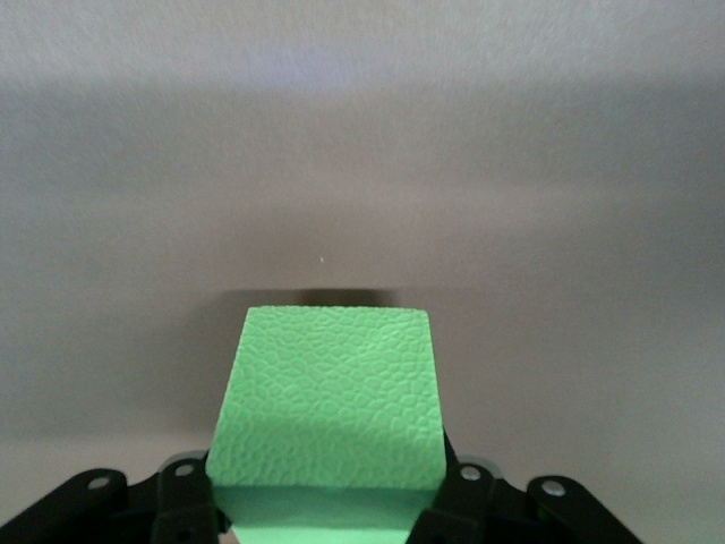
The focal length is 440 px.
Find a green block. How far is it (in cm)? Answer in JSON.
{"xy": [329, 452], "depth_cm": 10.7}
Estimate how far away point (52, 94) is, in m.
0.136
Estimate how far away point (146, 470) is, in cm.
20.6
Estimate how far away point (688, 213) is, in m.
0.162
